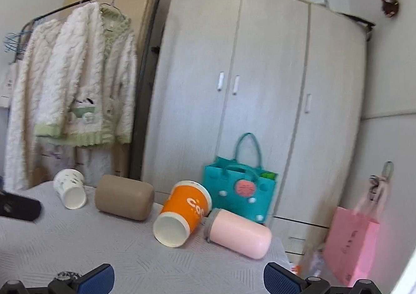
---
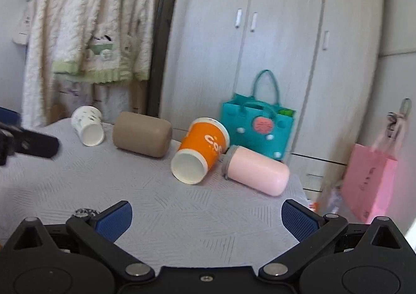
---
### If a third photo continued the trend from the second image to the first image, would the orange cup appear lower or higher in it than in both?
lower

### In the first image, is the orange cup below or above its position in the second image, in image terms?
below

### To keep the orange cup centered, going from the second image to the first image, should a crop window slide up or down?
down

